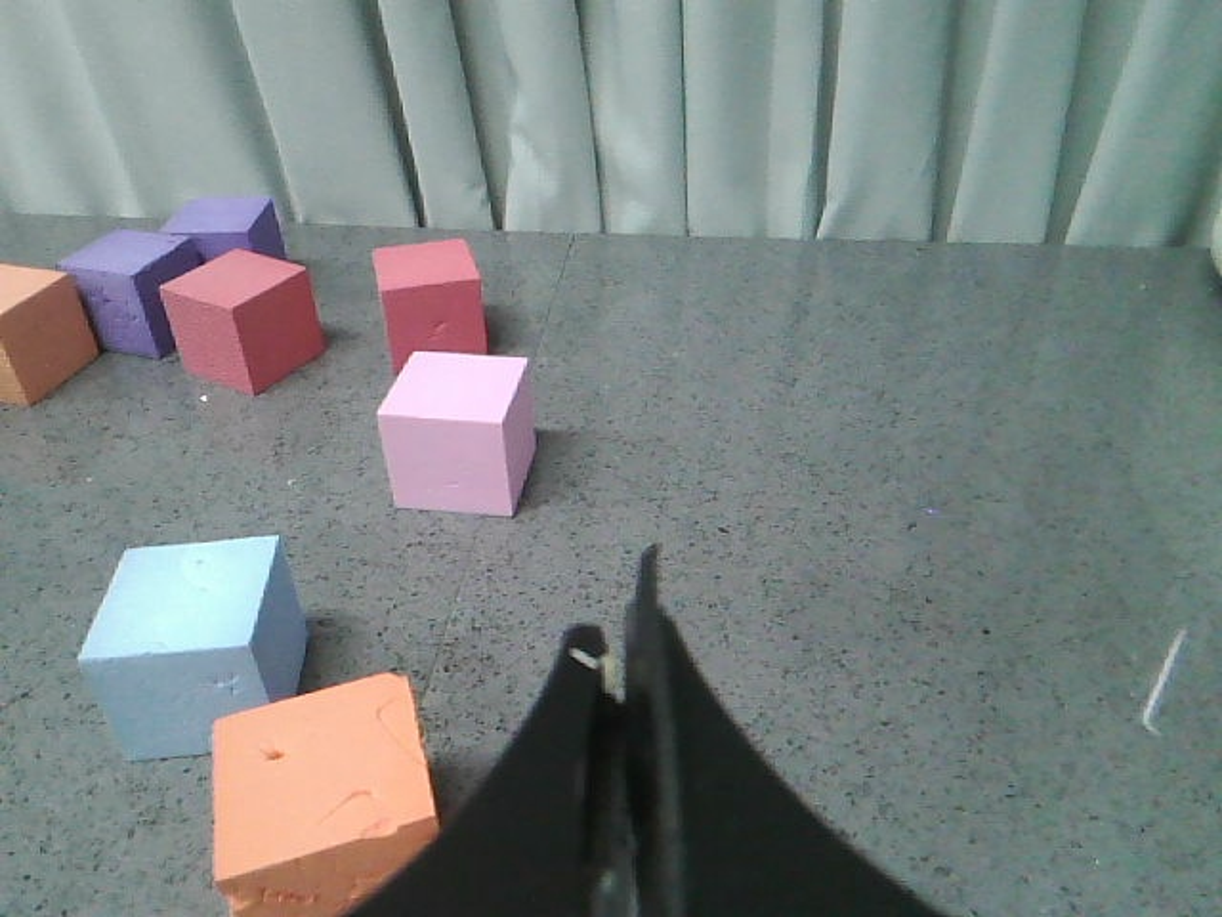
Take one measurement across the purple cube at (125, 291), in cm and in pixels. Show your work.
Physical size ≈ 7.9 cm
Opposite edges: (119, 351), (133, 231)
Apparent size = √((133 − 119)² + (351 − 231)²) = 121 px
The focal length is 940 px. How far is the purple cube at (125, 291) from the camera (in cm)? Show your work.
Distance from the camera = focal length × physical size ÷ apparent size = 940 × 7.9 ÷ 121 = 61.4 cm
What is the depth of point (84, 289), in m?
0.59
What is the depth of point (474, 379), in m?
0.48
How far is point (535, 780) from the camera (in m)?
0.08
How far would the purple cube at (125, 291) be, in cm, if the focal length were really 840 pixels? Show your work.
Distance from the camera = focal length × physical size ÷ apparent size = 840 × 7.9 ÷ 121 = 54.8 cm
